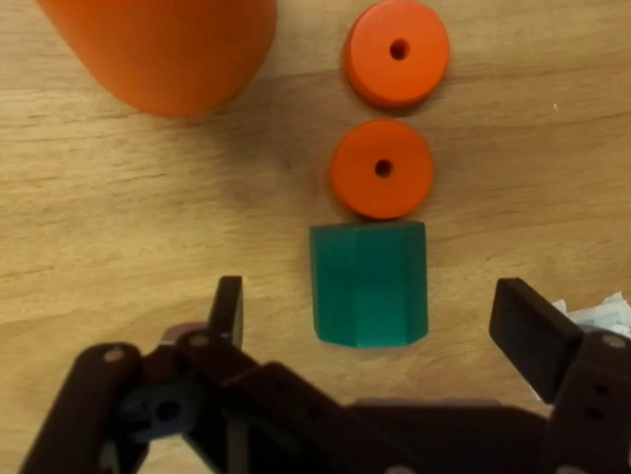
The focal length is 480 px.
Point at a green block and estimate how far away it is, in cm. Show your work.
Pixel: (367, 255)
Edges: (367, 224), (373, 347)
Span in the image = sqrt((373 - 367)^2 + (347 - 224)^2) = 123 px
True span: about 3.9 cm
Depth = focal length * true span / span in the image = 480 * 3.9 / 123 = 15.2 cm
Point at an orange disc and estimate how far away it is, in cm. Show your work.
Pixel: (396, 43)
Edges: (344, 53), (449, 53)
Span in the image = 449 - 344 = 105 px
True span: about 3.7 cm
Depth = focal length * true span / span in the image = 480 * 3.7 / 105 = 16.9 cm
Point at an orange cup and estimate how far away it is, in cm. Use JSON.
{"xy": [171, 53], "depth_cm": 12.7}
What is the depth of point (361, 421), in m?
0.081
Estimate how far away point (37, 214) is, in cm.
18.1
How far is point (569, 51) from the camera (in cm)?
18.1
